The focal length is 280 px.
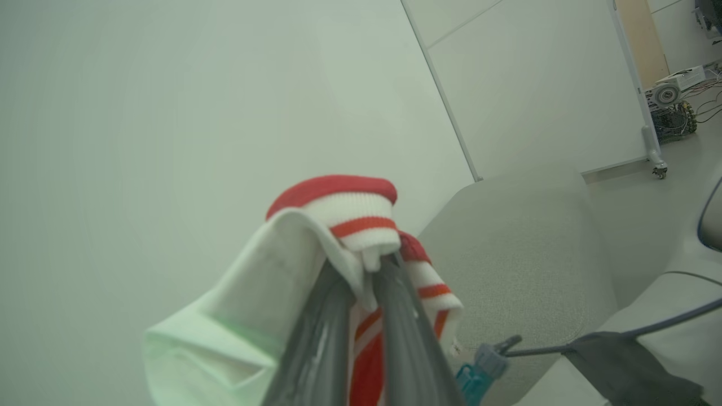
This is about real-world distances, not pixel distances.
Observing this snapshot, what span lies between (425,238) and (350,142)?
432 mm

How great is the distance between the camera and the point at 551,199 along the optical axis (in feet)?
2.813

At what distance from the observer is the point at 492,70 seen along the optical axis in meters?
1.416

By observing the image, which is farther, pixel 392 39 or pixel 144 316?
pixel 392 39

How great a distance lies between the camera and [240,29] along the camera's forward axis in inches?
26.85

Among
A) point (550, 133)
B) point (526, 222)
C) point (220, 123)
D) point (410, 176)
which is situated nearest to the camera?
point (220, 123)

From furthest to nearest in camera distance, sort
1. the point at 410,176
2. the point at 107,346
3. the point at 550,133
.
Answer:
the point at 550,133 > the point at 410,176 > the point at 107,346

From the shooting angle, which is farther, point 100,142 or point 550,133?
point 550,133

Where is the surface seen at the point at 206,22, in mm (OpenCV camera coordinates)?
(-364, -450, 616)

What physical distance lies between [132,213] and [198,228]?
109 mm

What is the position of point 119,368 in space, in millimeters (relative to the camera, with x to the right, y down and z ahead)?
(-377, 240, 403)

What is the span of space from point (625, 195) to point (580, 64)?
670 millimetres

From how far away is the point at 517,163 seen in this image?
1.507 meters

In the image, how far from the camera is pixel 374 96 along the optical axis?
1.120 meters

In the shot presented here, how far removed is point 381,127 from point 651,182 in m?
1.310

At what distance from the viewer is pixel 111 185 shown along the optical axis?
17.44 inches

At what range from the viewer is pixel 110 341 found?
0.401 m

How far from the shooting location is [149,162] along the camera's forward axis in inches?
19.30

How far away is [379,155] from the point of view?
3.452ft

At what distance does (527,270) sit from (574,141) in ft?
4.080

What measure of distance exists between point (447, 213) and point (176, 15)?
105.0 centimetres

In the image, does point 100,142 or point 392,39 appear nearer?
point 100,142

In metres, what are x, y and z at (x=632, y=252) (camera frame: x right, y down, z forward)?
(0.933, 0.129, 0.904)
